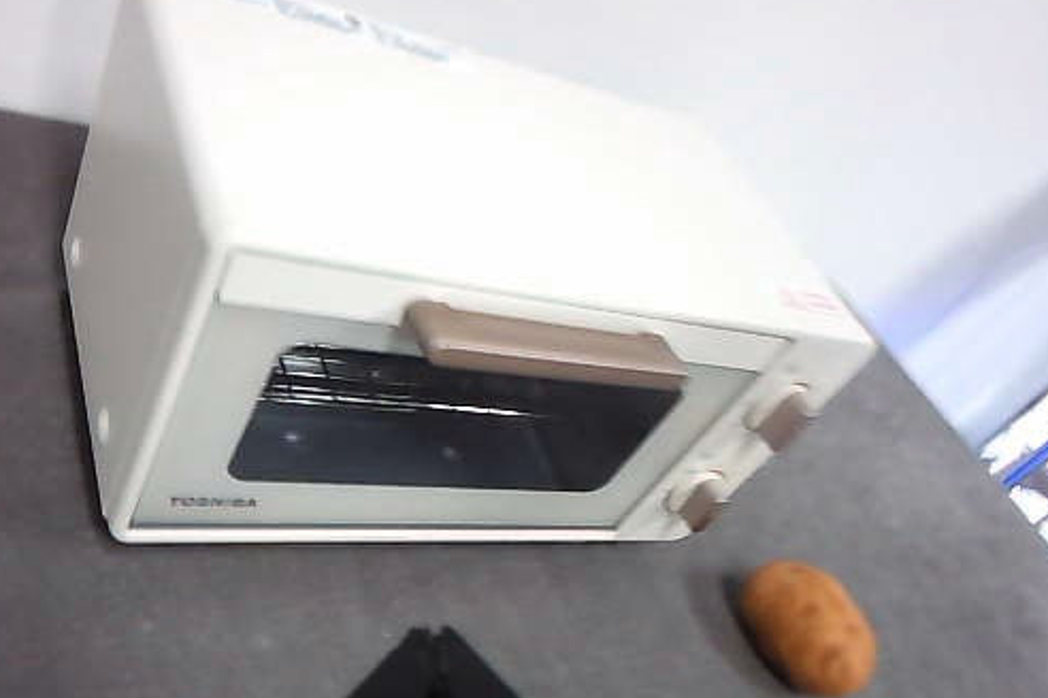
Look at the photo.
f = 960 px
Query: how wide would u say the potato at column 810, row 626 is
Report lengths in meters. Digits only.
Result: 0.067
Query: Checking: how far is the oven at column 437, row 316 from my camera right now, in meters? Digits only.
Result: 0.368
